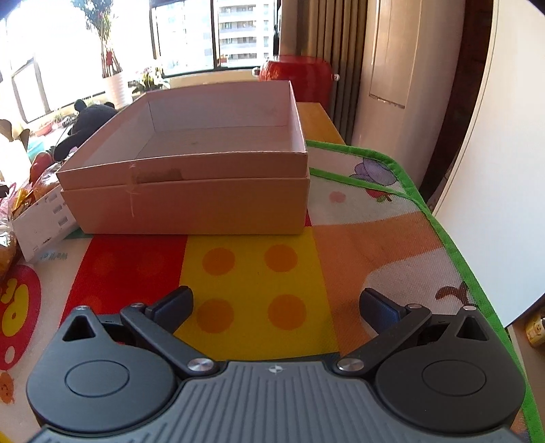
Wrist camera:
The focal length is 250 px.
What distance is the spot at pixel x=346, y=338 from the camera at?
A) 68 millimetres
B) 35 millimetres
C) 130 millimetres
D) 18 millimetres
C
What distance is the spot at pixel x=222, y=223 from the camera at?
A) 341 millimetres
B) 175 millimetres
B
What distance is the spot at pixel x=108, y=185 from the camera at?
A) 147 millimetres
B) 234 millimetres
A
What distance is the spot at pixel x=451, y=75 from the camera at?
A) 1943 millimetres
B) 578 millimetres
C) 315 millimetres
D) 1059 millimetres
B
What distance is the spot at pixel x=423, y=72 from the camera at?
A) 269 millimetres
B) 564 millimetres
C) 390 millimetres
D) 817 millimetres
B
What distance is the spot at pixel x=394, y=167 from the camera at?
A) 240 millimetres
B) 34 millimetres
C) 126 millimetres
D) 66 millimetres
A
Give an estimate of the distance between the spot at pixel x=222, y=223 and the spot at pixel x=346, y=338.
A) 111 millimetres
B) 70 millimetres
C) 174 millimetres
A
